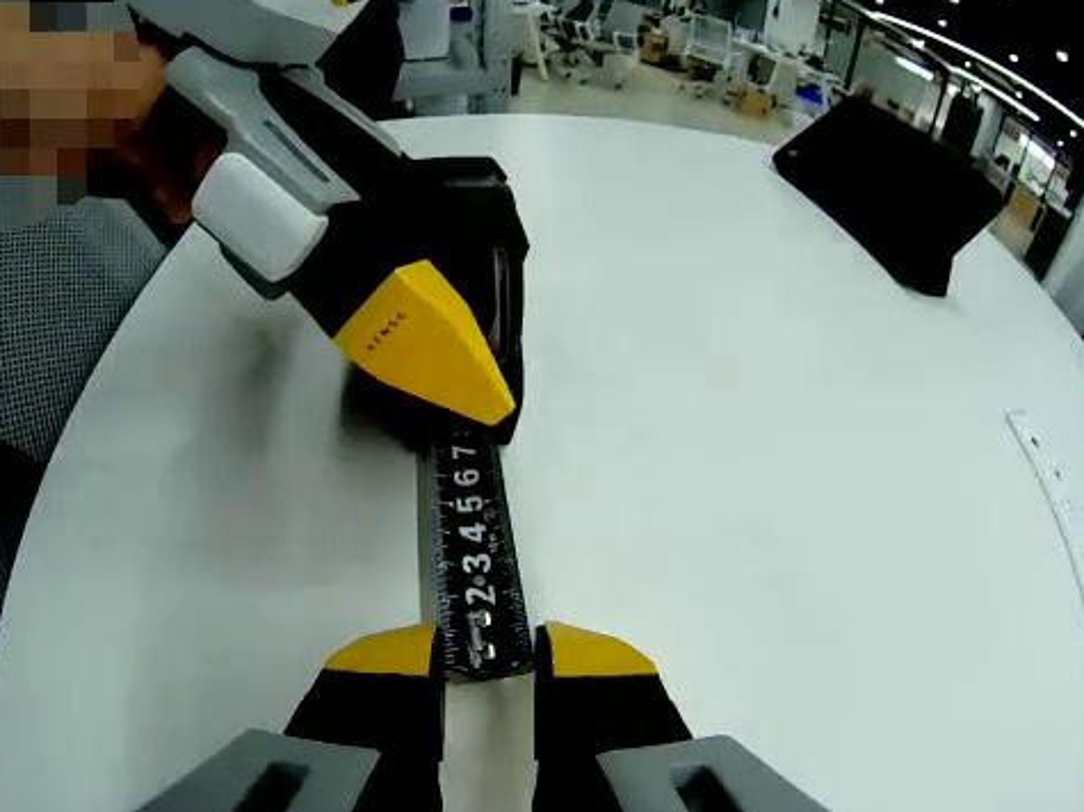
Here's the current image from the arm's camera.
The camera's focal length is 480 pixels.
the tape measure aperture needed	1 inch
distance camera to the tape measure	5 inches
